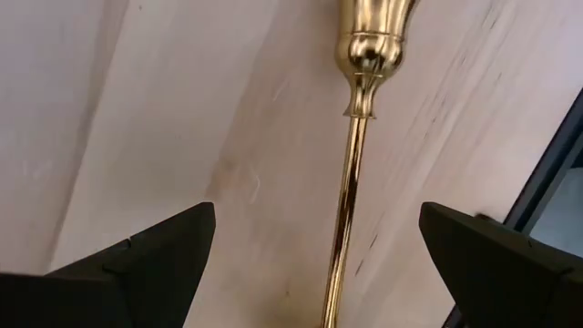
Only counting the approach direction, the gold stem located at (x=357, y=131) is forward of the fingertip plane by 1.4 centimeters.
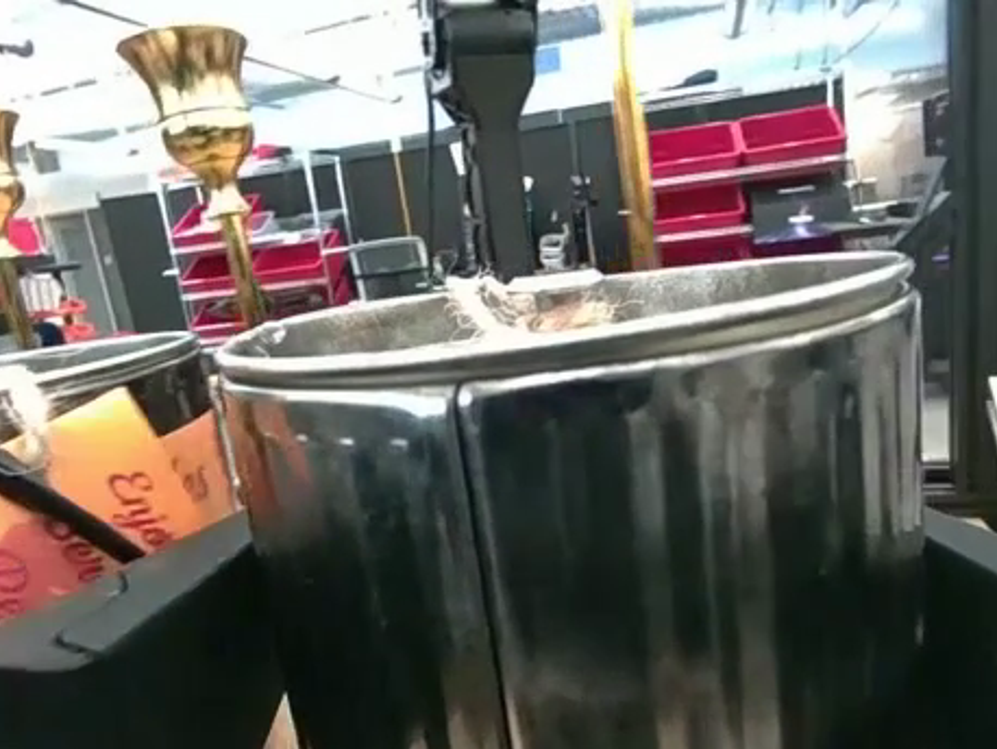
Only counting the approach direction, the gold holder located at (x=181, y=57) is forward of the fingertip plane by 11.1 centimeters.
